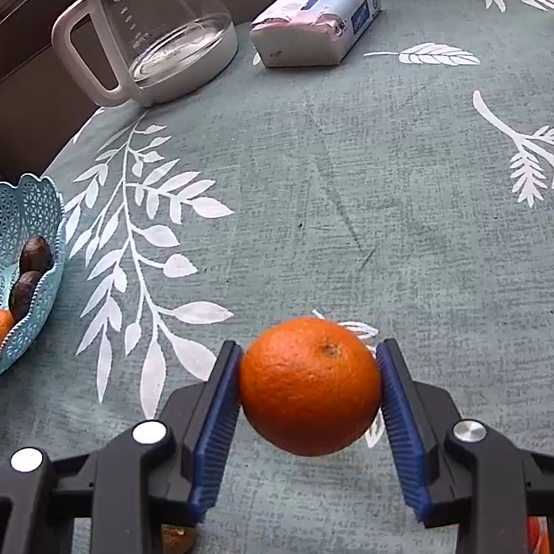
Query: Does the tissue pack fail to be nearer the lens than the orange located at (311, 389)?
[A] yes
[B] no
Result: A
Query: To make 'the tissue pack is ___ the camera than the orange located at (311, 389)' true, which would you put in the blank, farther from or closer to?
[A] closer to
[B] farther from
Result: B
